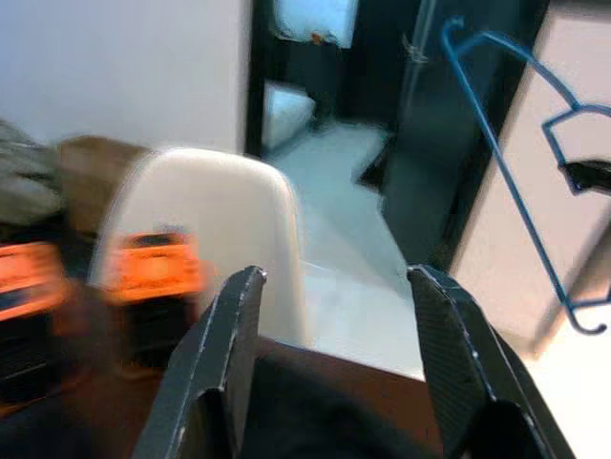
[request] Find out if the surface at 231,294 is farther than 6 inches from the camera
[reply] No
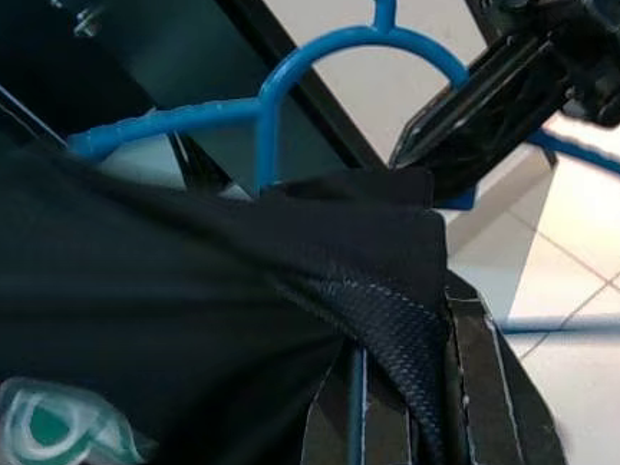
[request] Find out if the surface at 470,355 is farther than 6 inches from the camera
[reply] No
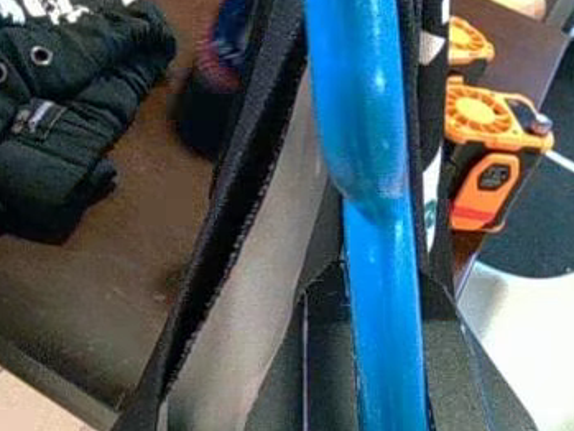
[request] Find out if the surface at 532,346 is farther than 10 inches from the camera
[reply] Yes
